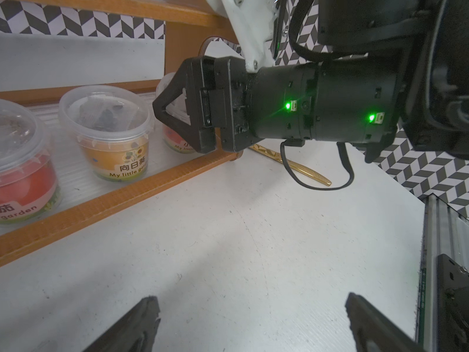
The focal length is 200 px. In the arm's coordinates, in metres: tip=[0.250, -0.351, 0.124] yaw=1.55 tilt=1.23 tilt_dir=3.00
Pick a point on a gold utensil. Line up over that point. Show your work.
Gold utensil: pixel (311, 174)
Going straight down, the gripper lands at: (202, 336)
Error right in the picture ≈ 0.170 m
Error up in the picture ≈ 0.240 m
Picture right, in the arm's axes = (cos(yaw), sin(yaw)) = (cos(1.55), sin(1.55)) = (0.021, 1.000)
Picture up, in the arm's axes = (-sin(yaw), cos(yaw)) = (-1.000, 0.021)
Move = error right × picture right + error up × picture up = 0.170 × (0.021, 1.000) + 0.240 × (-1.000, 0.021) = (-0.236, 0.175) m
Target = tip + move = (0.250, -0.351) + (-0.236, 0.175) = (0.014, -0.176) m
Distance to move = √((-0.236)² + 0.175²) = 0.294 m
Lined up already (within 0.02 m)? 0.294 ≥ 0.02, so no
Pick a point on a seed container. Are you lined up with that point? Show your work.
Seed container: pixel (171, 141)
Going straight down, the gripper lands at: (202, 336)
Error right in the picture ≈ -0.073 m
Error up in the picture ≈ 0.198 m
Picture right, in the arm's axes = (cos(yaw), sin(yaw)) = (cos(1.55), sin(1.55)) = (0.021, 1.000)
Picture up, in the arm's axes = (-sin(yaw), cos(yaw)) = (-1.000, 0.021)
Move = error right × picture right + error up × picture up = -0.073 × (0.021, 1.000) + 0.198 × (-1.000, 0.021) = (-0.200, -0.069) m
Target = tip + move = (0.250, -0.351) + (-0.200, -0.069) = (0.050, -0.420) m
Distance to move = √((-0.200)² + (-0.069)²) = 0.212 m
Lined up (within 0.02 m)? 0.212 ≥ 0.02, so no
